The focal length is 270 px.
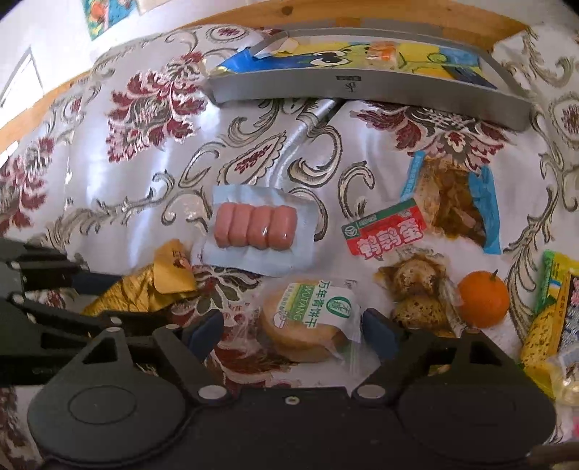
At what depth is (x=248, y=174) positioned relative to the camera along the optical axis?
213 millimetres

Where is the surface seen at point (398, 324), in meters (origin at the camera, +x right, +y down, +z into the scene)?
(0.060, 0.042, 0.141)

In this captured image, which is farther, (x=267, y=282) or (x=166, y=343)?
(x=267, y=282)

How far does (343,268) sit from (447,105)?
18.3 cm

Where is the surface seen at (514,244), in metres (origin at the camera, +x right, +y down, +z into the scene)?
(0.175, -0.004, 0.161)

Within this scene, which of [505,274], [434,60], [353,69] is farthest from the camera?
[434,60]

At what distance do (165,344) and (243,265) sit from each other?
12.2cm

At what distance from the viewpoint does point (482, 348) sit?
69 mm

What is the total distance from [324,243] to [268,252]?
0.133 feet

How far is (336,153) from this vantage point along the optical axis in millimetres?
208

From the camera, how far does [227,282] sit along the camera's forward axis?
0.636ft

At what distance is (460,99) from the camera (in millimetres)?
183

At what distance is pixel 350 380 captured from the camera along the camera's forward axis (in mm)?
128

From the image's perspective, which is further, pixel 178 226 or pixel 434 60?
pixel 434 60

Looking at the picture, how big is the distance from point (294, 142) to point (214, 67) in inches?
8.25

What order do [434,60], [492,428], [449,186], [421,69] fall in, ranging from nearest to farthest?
[492,428], [449,186], [421,69], [434,60]

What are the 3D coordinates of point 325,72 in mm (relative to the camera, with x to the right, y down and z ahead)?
(31, -167, 214)

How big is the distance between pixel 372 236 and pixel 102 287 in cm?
20.7

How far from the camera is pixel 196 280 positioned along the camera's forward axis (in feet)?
0.64

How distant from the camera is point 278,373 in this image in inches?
5.33

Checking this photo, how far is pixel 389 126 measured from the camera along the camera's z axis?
213 millimetres

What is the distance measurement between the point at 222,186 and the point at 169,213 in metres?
0.07

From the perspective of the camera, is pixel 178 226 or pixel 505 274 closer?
pixel 505 274
